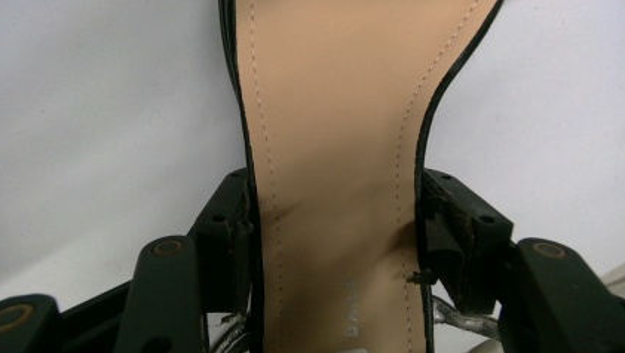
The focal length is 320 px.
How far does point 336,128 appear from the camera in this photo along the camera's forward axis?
78mm

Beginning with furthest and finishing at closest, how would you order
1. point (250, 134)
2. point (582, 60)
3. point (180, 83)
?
point (582, 60) → point (180, 83) → point (250, 134)

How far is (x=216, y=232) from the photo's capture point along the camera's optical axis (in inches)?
2.68

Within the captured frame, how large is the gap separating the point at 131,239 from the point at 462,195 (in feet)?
0.360

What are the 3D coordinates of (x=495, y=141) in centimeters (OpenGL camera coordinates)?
(7.2, 1.4, -12.6)

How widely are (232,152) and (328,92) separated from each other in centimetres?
4.8

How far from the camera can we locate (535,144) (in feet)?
0.425

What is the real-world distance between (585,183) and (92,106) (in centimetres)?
19.3

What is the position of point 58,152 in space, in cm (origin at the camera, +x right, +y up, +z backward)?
(-8.2, 0.8, -10.2)

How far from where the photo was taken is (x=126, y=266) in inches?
4.61

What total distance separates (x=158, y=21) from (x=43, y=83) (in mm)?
39

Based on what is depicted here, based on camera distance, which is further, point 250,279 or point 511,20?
point 511,20

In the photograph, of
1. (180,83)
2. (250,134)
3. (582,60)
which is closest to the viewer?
(250,134)

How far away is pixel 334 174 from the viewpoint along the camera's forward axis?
0.260 ft

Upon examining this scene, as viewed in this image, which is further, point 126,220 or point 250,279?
point 126,220

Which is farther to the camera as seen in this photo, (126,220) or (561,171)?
(561,171)

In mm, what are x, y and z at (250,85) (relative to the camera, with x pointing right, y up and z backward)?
(-14, 21, -74)

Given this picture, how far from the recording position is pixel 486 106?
0.397ft

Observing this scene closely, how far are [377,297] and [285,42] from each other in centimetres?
6.7

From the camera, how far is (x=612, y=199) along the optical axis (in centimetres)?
14.4

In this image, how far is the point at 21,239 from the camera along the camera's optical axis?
0.108 m

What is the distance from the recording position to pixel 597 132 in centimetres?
13.3
